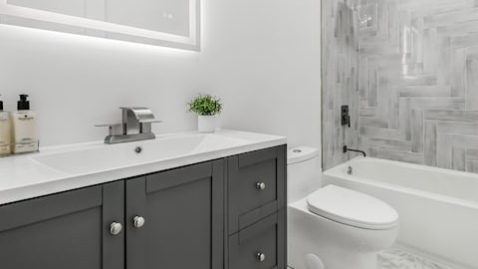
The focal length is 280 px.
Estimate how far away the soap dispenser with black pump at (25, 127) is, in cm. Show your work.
Edge pixels: (24, 94), (25, 153)
Real span ≈ 19.1 cm
Span in the image = sqrt((25 - 24)^2 + (153 - 94)^2) = 59 px
Distance from the camera = focal length * real span / span in the image = 280 * 19.1 / 59 = 90.6 cm
